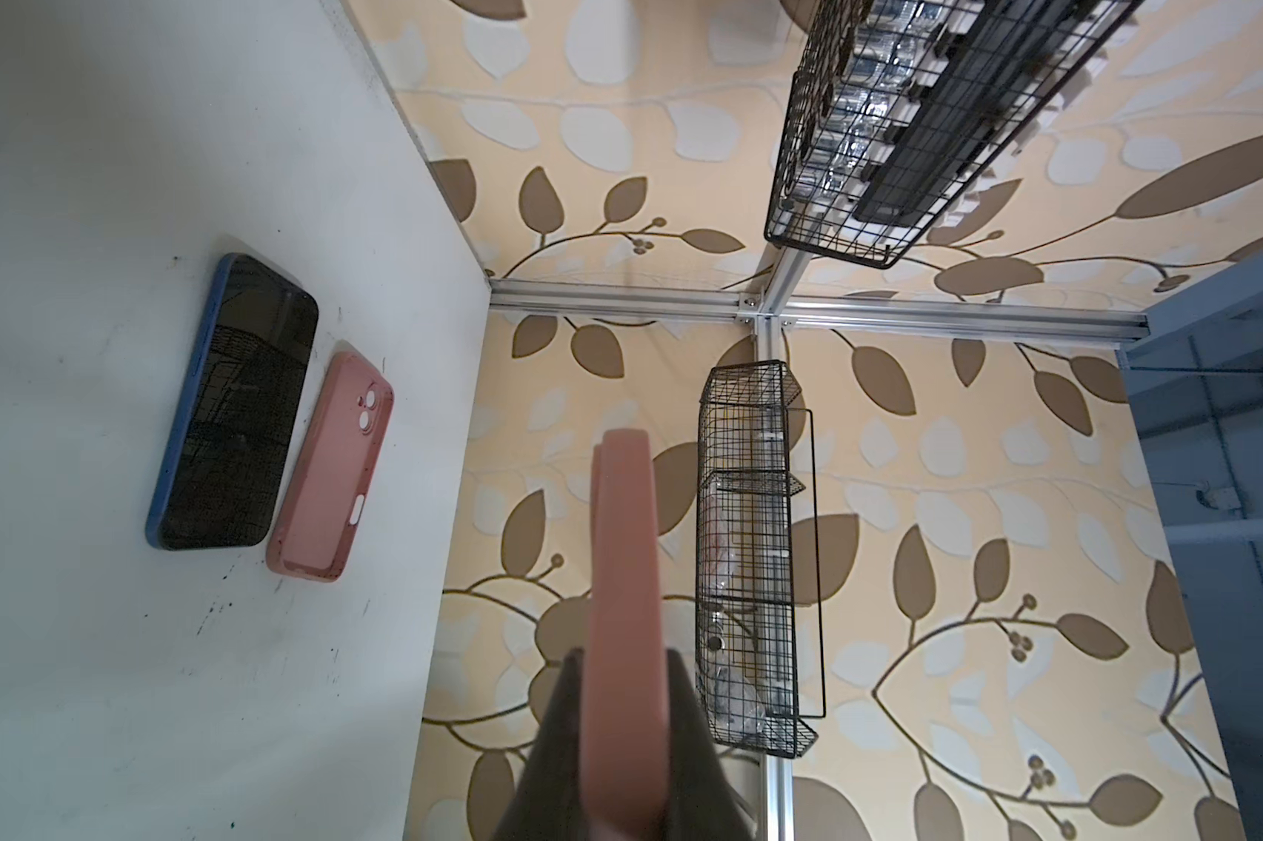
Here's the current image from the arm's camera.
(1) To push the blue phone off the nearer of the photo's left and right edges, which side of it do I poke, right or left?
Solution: right
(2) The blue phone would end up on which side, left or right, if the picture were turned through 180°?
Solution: right
